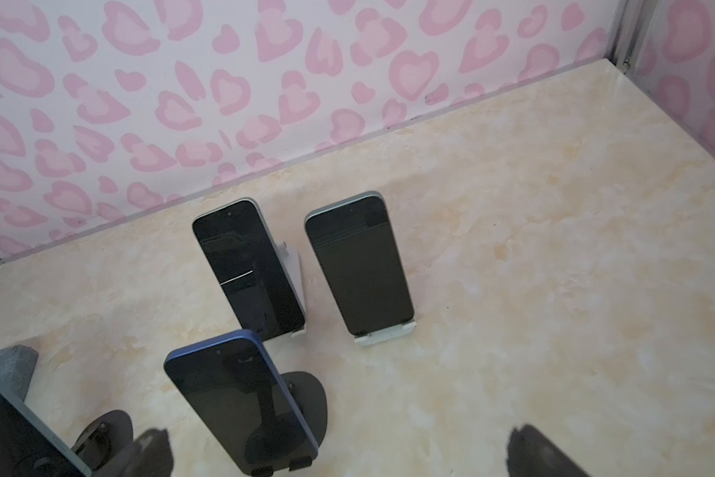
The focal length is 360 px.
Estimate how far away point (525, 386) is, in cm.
32.5
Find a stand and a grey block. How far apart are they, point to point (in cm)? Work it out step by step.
Stand: pixel (394, 331), depth ~ 37.6 cm
Grey block: pixel (8, 365), depth ~ 48.3 cm
Difference in the image plane ~ 50.5 cm
Depth difference = 48.3 - 37.6 = 10.7 cm
Straight-line distance = sqrt(difference in the image plane**2 + depth difference**2) = sqrt(50.5**2 + 10.7**2) = 51.6 cm
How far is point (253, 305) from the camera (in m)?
0.388
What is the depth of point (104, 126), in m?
0.542
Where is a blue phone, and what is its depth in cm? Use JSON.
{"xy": [223, 373], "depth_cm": 26.0}
